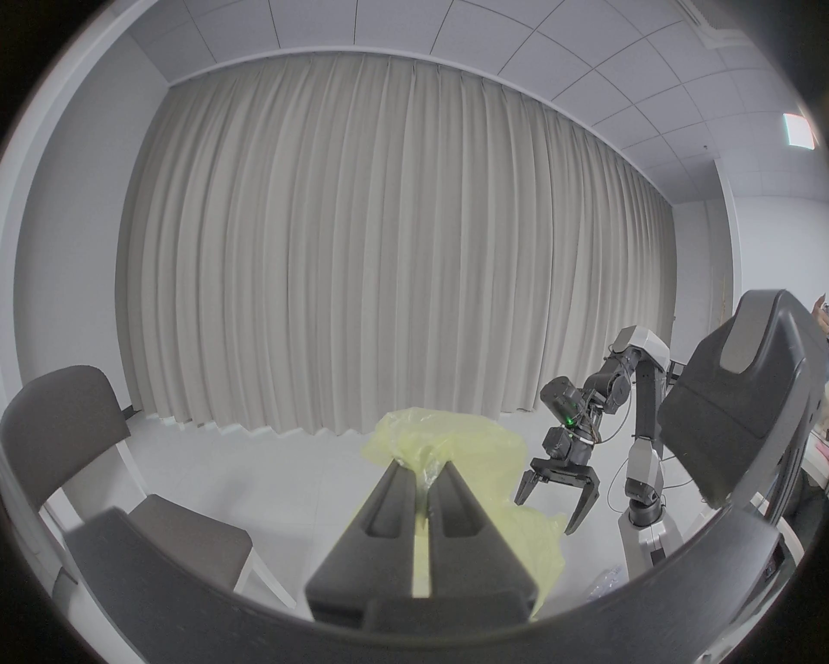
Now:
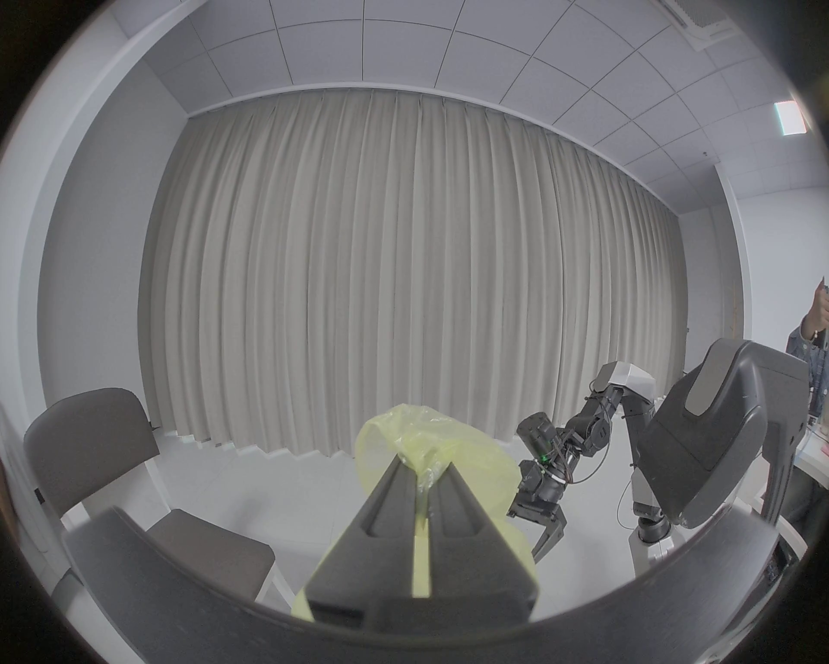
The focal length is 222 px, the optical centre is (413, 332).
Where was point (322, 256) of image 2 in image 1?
[304, 224]
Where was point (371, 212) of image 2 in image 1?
[357, 179]
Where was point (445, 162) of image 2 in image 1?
[437, 130]
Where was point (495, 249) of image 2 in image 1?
[486, 222]
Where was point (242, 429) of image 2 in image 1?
[224, 408]
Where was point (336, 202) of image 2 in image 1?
[320, 169]
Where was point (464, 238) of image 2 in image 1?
[454, 209]
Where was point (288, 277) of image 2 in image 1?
[268, 247]
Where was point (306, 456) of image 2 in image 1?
[289, 434]
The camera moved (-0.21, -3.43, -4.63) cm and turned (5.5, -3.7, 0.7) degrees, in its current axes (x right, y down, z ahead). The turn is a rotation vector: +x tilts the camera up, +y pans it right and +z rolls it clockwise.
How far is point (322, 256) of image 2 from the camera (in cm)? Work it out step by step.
In image 1: (304, 224)
Lens distortion: too large to triangulate
Estimated depth ≈ 128.7 cm
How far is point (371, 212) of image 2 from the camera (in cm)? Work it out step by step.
In image 1: (357, 179)
Lens distortion: too large to triangulate
Estimated depth ≈ 131.1 cm
